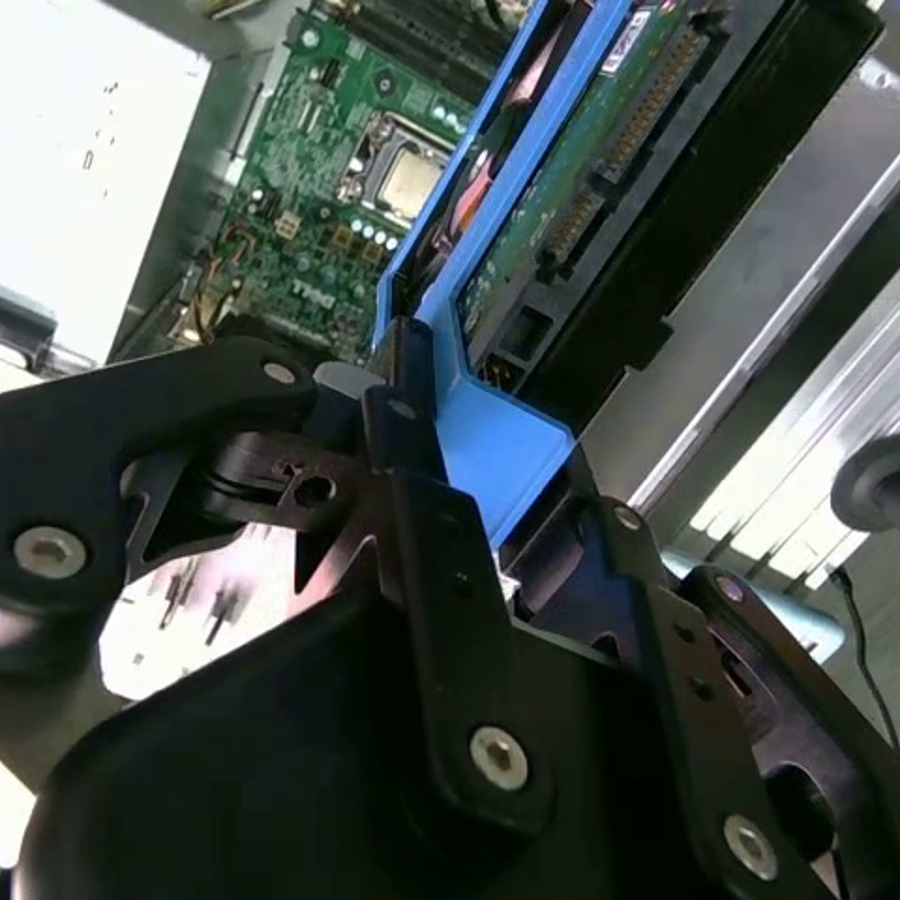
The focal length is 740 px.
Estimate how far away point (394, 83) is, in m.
0.383
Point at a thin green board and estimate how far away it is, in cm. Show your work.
Pixel: (306, 270)
Edge pixels: (275, 326), (385, 59)
Span in pixels = √((385 - 275)² + (326 - 59)²) = 289 px
Real span ≈ 15.9 cm
Distance from the camera = focal length · real span / span in pixels = 740 · 15.9 / 289 = 40.7 cm
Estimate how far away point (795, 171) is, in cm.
36.4
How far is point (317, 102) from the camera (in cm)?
38.7
